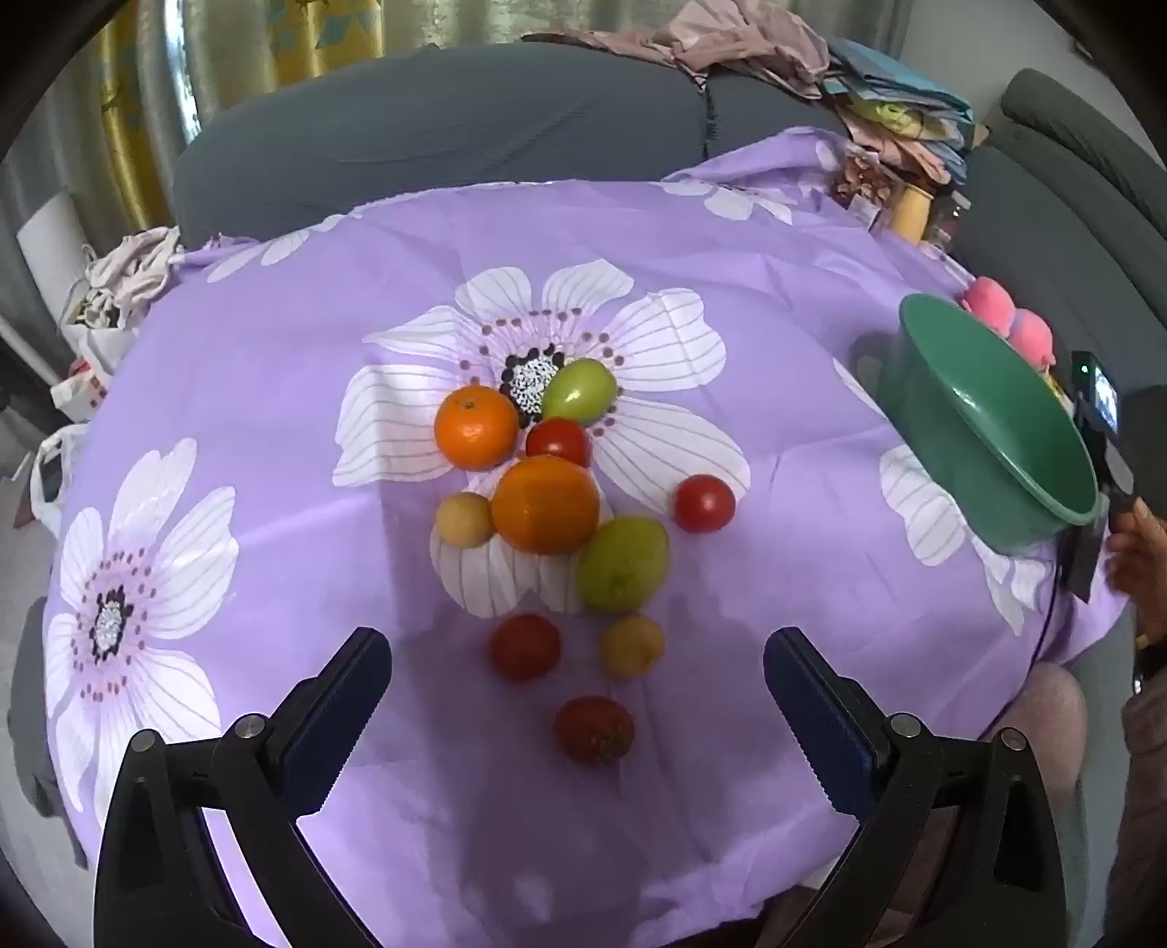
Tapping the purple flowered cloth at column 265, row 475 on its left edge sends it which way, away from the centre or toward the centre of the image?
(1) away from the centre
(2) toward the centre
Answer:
2
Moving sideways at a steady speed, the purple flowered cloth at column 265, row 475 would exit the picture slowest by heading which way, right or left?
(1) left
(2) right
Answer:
2
